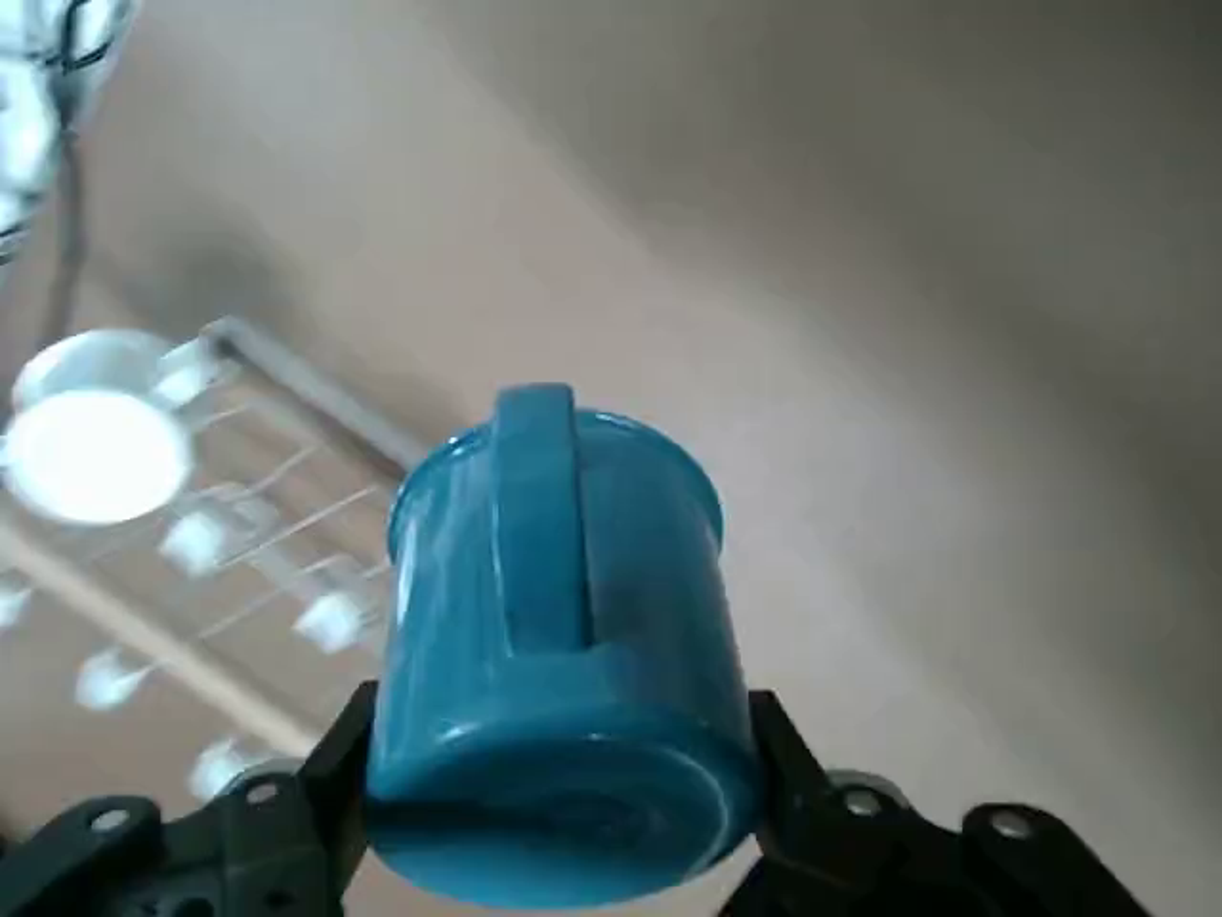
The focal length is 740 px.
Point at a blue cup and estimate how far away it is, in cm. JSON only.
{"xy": [562, 753], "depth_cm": 10.6}
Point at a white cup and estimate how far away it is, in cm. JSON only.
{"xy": [96, 449], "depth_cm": 31.7}
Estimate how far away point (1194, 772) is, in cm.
44.6
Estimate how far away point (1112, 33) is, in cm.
35.0
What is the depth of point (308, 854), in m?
0.08
